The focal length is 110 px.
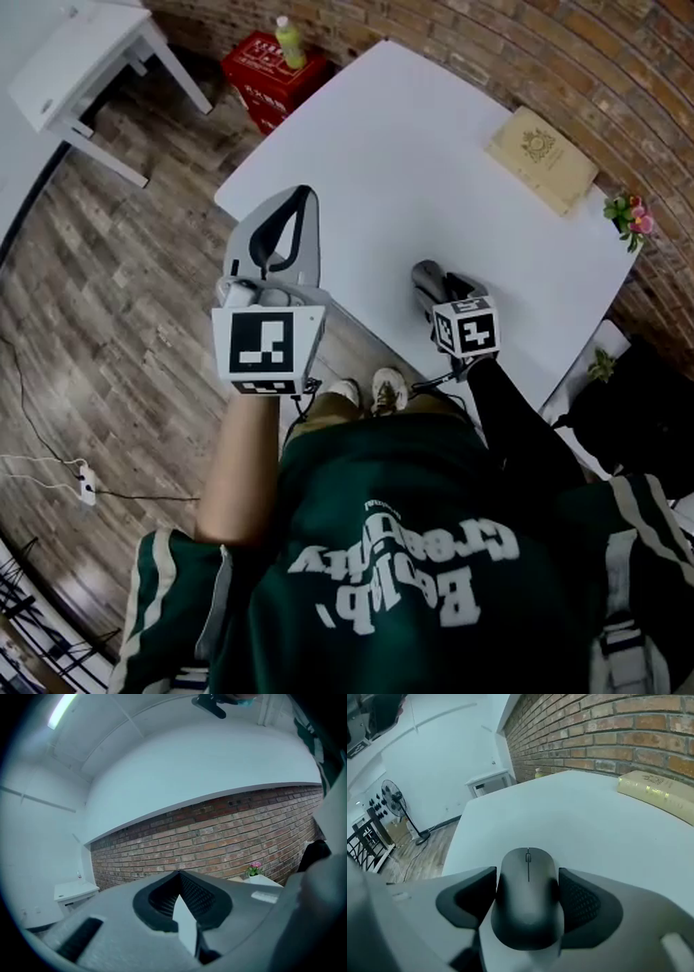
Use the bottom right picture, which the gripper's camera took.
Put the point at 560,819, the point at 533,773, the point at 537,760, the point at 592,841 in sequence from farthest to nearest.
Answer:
1. the point at 533,773
2. the point at 537,760
3. the point at 560,819
4. the point at 592,841

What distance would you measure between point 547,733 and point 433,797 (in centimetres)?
233.2

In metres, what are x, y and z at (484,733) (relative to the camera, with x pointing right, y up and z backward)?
(-0.707, 1.763, -1.407)

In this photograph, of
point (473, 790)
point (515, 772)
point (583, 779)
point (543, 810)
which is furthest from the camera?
point (515, 772)

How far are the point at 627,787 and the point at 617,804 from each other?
2.86 inches

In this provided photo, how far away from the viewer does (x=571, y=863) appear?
5.22 inches

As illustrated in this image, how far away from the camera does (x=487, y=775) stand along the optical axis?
1.278 metres

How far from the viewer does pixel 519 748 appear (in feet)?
3.742

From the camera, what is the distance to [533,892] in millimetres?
79

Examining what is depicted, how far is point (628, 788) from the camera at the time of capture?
184 mm

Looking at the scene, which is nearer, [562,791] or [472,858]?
[472,858]

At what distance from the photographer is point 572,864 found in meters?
0.131

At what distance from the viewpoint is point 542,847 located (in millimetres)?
166

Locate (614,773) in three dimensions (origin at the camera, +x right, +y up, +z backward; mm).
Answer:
(384, 229, -302)

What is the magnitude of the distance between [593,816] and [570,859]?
0.113 m

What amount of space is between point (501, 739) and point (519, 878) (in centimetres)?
220.3

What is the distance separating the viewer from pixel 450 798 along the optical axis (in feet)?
6.311

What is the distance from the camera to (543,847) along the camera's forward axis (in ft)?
0.544

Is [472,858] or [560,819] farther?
[560,819]

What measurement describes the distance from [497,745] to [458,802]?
4.525 ft

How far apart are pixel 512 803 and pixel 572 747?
493 mm

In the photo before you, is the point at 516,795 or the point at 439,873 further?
the point at 439,873

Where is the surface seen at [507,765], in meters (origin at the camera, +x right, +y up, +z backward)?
(-0.262, 1.263, -1.774)
